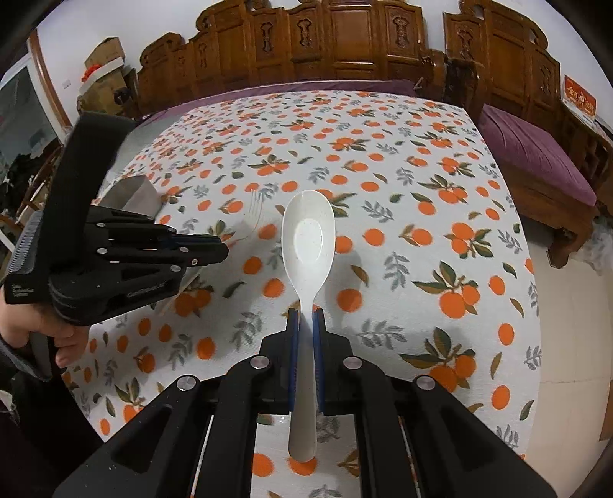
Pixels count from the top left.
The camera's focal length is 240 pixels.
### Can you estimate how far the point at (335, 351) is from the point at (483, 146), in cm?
44.4

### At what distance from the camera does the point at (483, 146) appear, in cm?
29.8

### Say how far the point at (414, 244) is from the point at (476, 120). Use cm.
61.4

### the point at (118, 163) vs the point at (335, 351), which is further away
point at (118, 163)

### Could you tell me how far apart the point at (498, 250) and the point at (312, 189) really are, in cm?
22.7

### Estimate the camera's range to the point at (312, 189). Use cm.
27.5

